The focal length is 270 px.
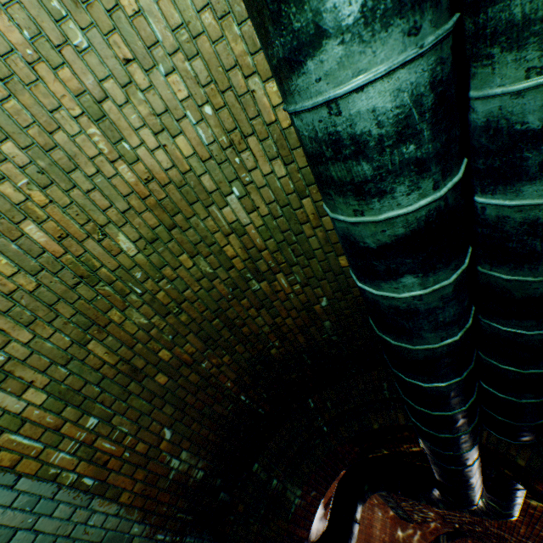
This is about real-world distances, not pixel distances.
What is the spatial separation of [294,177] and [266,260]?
0.85 metres

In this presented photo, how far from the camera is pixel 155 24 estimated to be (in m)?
1.62

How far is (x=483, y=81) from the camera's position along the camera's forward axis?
3.44 feet

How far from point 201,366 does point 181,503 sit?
1460 mm

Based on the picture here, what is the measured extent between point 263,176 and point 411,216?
1.37 m

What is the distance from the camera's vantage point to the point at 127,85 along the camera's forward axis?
177 cm

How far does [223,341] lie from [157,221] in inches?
57.7

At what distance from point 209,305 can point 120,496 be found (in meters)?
1.83

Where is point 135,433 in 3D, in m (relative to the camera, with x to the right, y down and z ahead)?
(-1.26, 1.51, 2.52)

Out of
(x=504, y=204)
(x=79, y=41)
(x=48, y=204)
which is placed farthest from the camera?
(x=48, y=204)

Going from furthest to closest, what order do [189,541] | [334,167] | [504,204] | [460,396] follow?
[189,541] > [460,396] > [504,204] > [334,167]

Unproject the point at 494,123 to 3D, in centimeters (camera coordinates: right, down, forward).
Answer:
(91, -61, 111)

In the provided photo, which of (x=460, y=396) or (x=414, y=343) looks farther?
(x=460, y=396)

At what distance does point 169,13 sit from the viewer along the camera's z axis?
160 cm

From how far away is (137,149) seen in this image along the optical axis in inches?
77.1

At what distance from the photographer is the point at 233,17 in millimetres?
1596

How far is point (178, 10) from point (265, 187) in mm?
1170

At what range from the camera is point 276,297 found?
2963mm

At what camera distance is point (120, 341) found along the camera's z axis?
7.77ft

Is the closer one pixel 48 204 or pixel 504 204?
pixel 504 204

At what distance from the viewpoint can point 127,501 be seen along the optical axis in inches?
96.9

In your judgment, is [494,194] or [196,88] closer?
[494,194]

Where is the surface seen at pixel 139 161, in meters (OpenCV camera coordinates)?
(-0.97, -0.81, 2.00)
